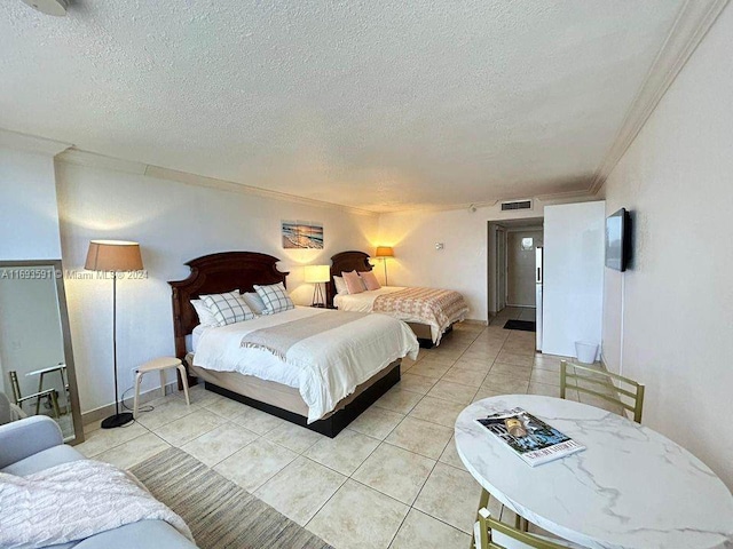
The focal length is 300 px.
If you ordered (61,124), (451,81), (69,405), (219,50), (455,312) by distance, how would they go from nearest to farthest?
(219,50), (451,81), (61,124), (69,405), (455,312)

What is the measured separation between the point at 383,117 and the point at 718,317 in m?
2.04

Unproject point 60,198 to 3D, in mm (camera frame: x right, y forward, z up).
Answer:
(-2651, 2613, 659)

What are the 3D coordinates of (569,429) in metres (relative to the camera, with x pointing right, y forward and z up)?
(0.85, 1.27, -0.65)

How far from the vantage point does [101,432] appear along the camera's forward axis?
2633mm

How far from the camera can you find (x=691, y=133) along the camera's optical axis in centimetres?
148

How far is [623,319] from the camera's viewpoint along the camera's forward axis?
9.06 feet

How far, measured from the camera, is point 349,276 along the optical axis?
18.5 feet

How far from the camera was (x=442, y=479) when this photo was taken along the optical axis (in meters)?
1.99

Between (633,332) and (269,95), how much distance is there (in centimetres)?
318

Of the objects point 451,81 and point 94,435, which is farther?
point 94,435

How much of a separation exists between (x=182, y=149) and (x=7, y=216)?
52.9 inches

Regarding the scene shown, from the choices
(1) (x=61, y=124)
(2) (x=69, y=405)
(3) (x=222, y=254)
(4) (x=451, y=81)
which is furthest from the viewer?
(3) (x=222, y=254)

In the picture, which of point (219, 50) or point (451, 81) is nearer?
point (219, 50)

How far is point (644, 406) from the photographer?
6.92ft

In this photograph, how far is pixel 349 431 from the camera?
2.56m

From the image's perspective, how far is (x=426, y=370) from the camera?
3846 millimetres

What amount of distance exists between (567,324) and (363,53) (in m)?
4.29

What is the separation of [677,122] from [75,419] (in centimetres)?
470

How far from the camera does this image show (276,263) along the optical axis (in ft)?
15.0

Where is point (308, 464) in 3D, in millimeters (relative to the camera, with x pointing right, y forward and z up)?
(-415, 2166, -1368)

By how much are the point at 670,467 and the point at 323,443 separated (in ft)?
6.81

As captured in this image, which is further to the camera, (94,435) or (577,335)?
(577,335)
